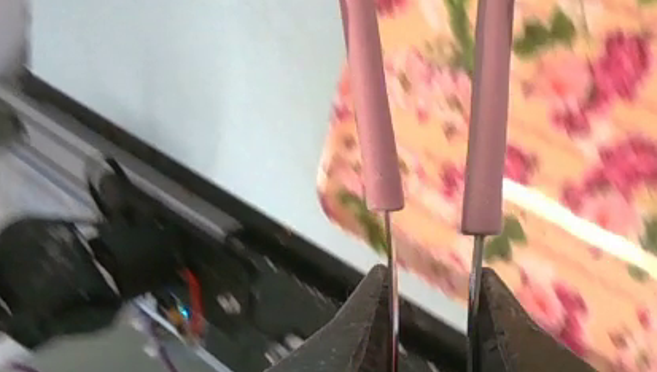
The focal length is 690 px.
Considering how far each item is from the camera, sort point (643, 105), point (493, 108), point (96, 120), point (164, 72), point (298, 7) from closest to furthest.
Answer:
point (493, 108)
point (643, 105)
point (298, 7)
point (164, 72)
point (96, 120)

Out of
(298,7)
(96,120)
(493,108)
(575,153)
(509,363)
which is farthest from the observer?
(96,120)

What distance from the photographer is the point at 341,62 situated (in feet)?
1.45

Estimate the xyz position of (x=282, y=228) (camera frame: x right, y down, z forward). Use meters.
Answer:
(-0.032, 0.031, 0.519)

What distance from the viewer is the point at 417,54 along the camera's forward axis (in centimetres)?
39.9

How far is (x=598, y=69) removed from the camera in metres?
0.33

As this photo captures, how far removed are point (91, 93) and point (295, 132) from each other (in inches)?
9.71

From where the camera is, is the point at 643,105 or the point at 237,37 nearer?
the point at 643,105

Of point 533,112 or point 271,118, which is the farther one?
point 271,118

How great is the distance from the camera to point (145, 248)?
0.56 m

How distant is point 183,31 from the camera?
542mm

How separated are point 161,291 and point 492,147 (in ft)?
1.68

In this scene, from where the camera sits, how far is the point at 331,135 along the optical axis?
445 millimetres

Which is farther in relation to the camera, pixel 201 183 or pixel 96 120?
pixel 96 120

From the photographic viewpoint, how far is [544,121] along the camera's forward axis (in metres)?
0.35

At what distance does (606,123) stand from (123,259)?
37.7 cm

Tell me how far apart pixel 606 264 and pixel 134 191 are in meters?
0.41

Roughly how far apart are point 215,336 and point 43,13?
33.4cm

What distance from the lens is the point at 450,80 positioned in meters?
0.39

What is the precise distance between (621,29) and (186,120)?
0.35 meters

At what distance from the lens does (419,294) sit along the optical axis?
444 mm

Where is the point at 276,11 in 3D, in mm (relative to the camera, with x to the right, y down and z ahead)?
(-33, -117, 473)

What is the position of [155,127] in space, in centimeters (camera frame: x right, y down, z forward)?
(-13.9, -4.8, 59.3)
